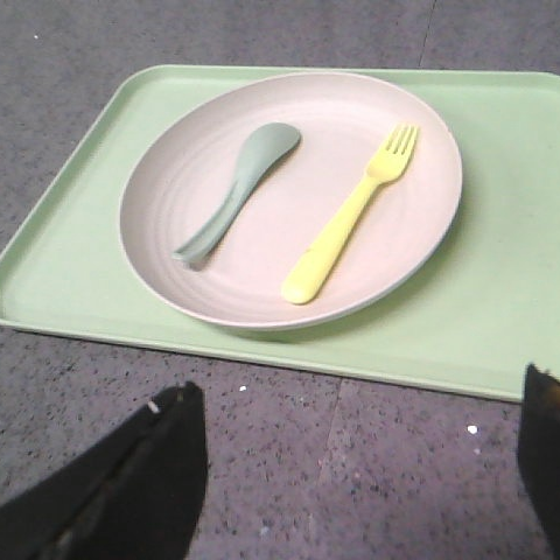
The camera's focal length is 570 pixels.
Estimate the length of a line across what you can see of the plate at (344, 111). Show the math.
Real span ≈ 22.0 cm
Opposite edges: (130, 264), (453, 138)
Span in pixels = √((453 - 130)² + (264 - 138)²) = 347 px
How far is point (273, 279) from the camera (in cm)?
36.3
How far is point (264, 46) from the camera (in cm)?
53.6
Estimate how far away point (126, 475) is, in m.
0.08
